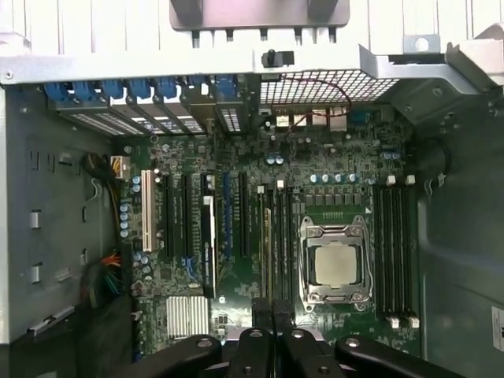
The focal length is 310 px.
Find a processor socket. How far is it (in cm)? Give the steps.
Pixel: (335, 268)
Edges: (333, 225), (337, 303)
Size in the image = sqrt((337 - 333)^2 + (303 - 225)^2) = 78 px
Real size: about 8.4 cm
Depth = focal length * real size / size in the image = 310 * 8.4 / 78 = 33.4 cm
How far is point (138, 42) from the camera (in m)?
0.36
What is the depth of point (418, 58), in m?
0.20
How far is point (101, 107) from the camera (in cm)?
23.3
